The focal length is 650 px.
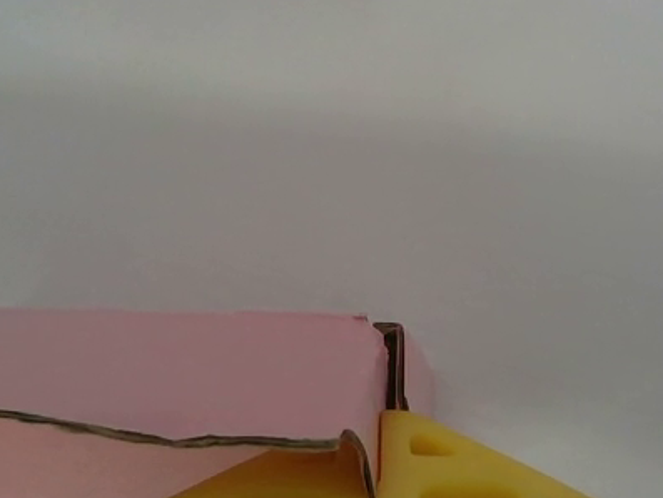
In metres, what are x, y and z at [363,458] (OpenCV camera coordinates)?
(0.004, 0.025, 0.079)

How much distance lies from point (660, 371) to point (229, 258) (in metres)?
0.136

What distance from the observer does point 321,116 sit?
224 mm

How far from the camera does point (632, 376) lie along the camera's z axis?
0.603 feet

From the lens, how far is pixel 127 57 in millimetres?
246

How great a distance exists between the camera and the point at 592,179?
0.200 meters

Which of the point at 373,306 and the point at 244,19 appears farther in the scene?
the point at 244,19

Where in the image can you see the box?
(79,376)

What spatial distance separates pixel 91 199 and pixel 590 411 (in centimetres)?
17.8

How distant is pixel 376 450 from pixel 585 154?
0.151 m

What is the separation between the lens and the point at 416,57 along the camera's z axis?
0.222 meters

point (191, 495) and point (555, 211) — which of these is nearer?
point (191, 495)

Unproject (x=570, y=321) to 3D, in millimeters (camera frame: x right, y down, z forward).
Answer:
(71, 21, 191)

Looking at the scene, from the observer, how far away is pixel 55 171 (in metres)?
0.239

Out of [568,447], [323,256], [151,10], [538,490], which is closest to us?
[538,490]

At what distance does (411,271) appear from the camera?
8.04 inches

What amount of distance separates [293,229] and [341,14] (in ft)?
0.270

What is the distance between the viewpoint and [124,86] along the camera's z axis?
0.243 m
